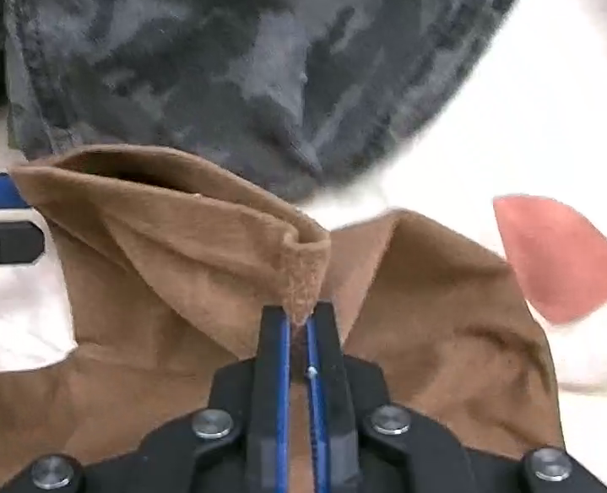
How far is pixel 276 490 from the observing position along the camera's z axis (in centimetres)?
6.9

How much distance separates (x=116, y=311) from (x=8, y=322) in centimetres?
8.2

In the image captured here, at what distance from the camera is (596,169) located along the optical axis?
19.7cm

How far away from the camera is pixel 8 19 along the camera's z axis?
0.171m

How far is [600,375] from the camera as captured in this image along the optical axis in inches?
8.27

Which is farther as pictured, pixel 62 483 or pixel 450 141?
pixel 450 141

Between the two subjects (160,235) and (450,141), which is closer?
(160,235)

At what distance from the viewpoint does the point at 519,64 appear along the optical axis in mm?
210

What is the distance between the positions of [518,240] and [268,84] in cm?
13.7

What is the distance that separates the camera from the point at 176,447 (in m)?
0.073

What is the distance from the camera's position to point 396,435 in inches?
2.99

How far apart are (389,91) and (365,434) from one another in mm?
184

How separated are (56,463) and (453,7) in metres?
0.242

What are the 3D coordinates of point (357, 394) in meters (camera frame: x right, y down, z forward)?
(0.010, 0.027, 0.091)

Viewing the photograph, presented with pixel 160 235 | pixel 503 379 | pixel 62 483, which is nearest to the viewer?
pixel 62 483

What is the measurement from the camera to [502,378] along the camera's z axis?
0.200 m

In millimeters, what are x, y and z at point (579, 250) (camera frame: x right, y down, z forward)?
(119, 4, 202)

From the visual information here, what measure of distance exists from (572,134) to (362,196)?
100 mm

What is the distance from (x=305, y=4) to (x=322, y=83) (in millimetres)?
55

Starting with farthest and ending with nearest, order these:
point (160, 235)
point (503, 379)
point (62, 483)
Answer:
point (503, 379)
point (160, 235)
point (62, 483)

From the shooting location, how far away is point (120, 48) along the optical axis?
0.205 m

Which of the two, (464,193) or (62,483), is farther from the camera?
(464,193)

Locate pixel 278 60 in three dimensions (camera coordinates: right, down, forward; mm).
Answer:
(-12, -91, 243)
